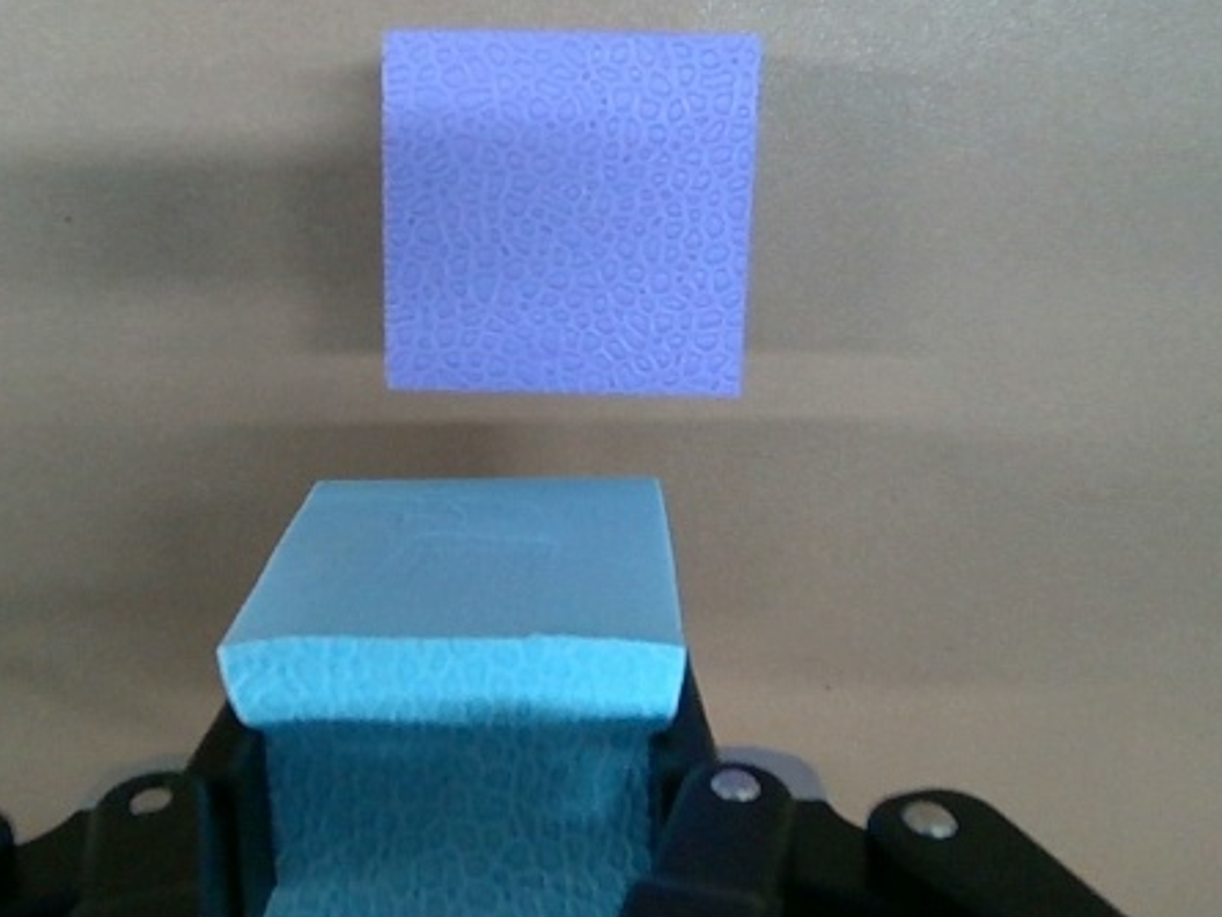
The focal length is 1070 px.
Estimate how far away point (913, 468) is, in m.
0.24
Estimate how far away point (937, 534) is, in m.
0.24
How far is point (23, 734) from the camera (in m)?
0.27
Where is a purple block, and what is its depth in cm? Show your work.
Location: (569, 171)
Edge pixels: (386, 210), (751, 216)
Size in the image = √((751 - 386)² + (216 - 210)²) = 365 px
Actual size ≈ 5.9 cm
Depth = focal length × actual size / size in the image = 1070 × 5.9 / 365 = 17.3 cm
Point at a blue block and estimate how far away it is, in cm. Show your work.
Location: (454, 657)
Edge pixels: (259, 727), (660, 727)
Size in the image = 660 - 259 = 401 px
Actual size ≈ 5.0 cm
Depth = focal length × actual size / size in the image = 1070 × 5.0 / 401 = 13.3 cm
